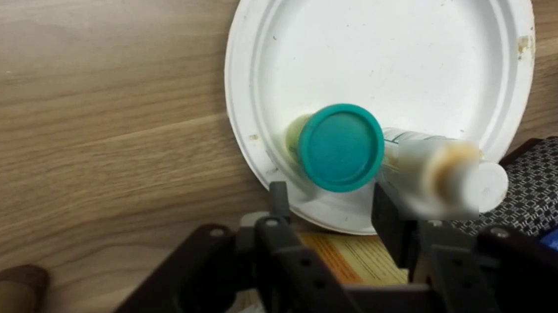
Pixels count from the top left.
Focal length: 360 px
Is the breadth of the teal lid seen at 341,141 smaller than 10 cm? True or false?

True.

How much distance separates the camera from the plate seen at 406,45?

25.4 cm.

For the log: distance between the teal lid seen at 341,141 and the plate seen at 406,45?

10.2 cm.

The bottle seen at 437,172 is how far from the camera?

19.0 cm.

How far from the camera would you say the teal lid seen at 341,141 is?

20.4 cm.

